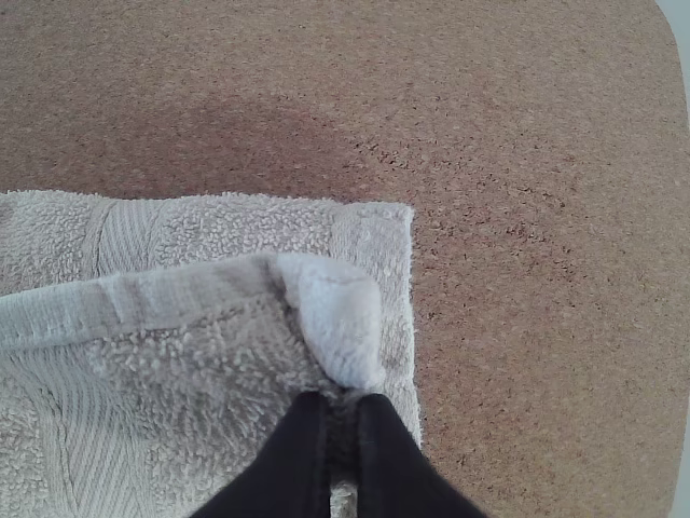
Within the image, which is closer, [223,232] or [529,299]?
[223,232]

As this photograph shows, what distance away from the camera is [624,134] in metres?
0.192

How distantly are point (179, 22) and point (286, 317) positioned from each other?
136mm

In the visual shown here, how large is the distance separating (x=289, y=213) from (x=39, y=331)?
64 mm

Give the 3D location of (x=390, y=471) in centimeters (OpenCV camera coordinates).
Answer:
(0.4, 2.2, 6.3)

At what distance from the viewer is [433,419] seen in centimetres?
17.7

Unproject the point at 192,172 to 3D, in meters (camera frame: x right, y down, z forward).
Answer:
(-0.051, -0.032, 0.180)

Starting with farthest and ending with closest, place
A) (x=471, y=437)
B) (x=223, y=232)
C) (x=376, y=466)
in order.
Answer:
(x=471, y=437) → (x=223, y=232) → (x=376, y=466)

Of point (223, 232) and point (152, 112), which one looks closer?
point (223, 232)

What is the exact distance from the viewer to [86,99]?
181mm

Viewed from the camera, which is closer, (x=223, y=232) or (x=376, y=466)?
(x=376, y=466)

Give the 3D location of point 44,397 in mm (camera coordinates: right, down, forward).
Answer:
(-65, 26, 107)

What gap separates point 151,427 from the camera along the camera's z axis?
4.20 inches

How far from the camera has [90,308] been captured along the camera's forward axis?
0.339 feet

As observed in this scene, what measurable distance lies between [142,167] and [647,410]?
19.1cm

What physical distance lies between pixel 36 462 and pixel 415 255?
0.126 meters

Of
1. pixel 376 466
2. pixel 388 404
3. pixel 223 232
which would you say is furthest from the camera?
pixel 223 232

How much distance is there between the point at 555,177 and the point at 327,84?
0.082 m

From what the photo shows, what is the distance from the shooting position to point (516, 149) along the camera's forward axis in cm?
18.8

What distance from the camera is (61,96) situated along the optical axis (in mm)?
181

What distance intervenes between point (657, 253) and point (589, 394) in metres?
0.057

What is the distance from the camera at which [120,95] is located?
0.182 metres

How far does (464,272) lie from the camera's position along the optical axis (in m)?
0.182
